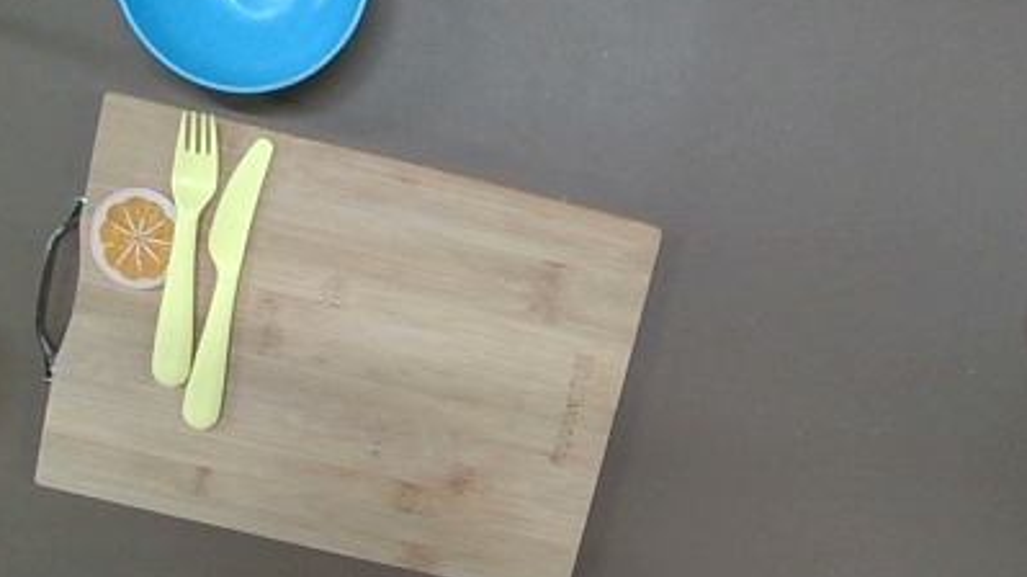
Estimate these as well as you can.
> In camera-relative terms, what left/right, up/down and forward/back movement carries the orange at (129, 240) to the position of the wooden cutting board at (433, 323)? (Unit: cm)
17.5 cm right; 4.8 cm down; 1.1 cm forward
> So the gripper opens to 7 cm. Is the orange at (129, 240) narrow enough for it? (yes/no)
Yes
